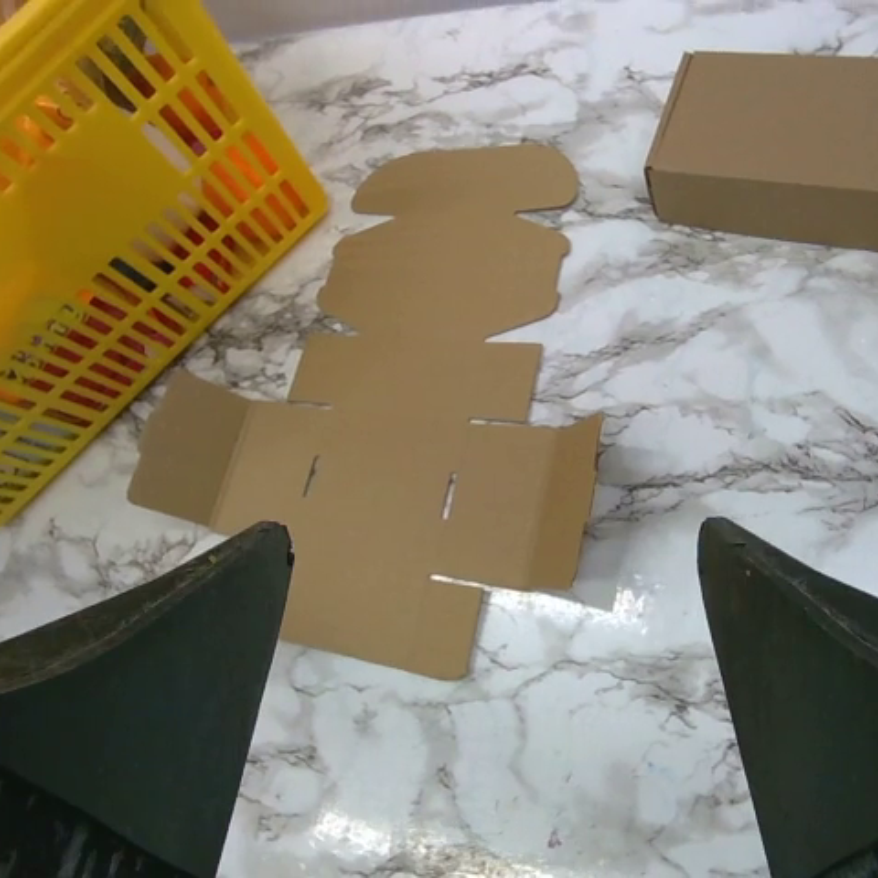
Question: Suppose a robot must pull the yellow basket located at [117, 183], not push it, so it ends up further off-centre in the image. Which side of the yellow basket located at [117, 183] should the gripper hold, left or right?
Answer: left

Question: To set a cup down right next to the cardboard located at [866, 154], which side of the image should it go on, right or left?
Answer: right

